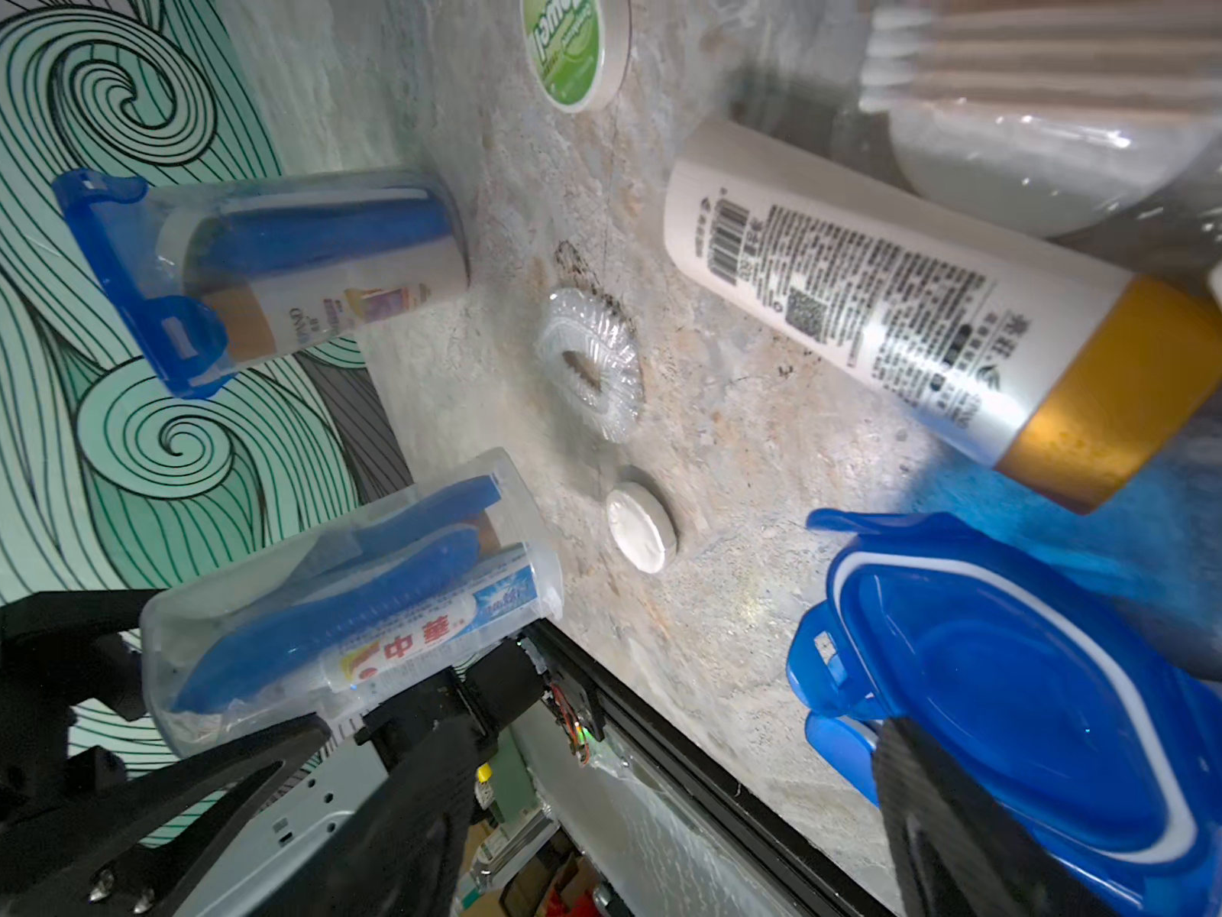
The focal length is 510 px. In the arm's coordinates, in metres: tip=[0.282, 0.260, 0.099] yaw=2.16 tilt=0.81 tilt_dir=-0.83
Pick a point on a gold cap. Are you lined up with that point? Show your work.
Gold cap: pixel (1162, 351)
Spot straight below the gripper: (864, 547)
Offset right in the picture ≈ 0.037 m
Offset up in the picture ≈ 0.062 m
Picture right, in the arm's axes = (cos(yaw), sin(yaw)) = (cos(2.16), sin(2.16)) = (-0.556, 0.831)
Picture up, in the arm's axes = (-sin(yaw), cos(yaw)) = (-0.831, -0.556)
Move = offset right · picture right + offset up · picture up = 0.037 · (-0.556, 0.831) + 0.062 · (-0.831, -0.556) = (-0.072, -0.004) m
Goal = tip + move = (0.282, 0.260) + (-0.072, -0.004) = (0.210, 0.256) m
Distance to move = √((-0.072)² + (-0.004)²) = 0.072 m
Lined up (within 0.02 m)? 0.072 ≥ 0.02, so no
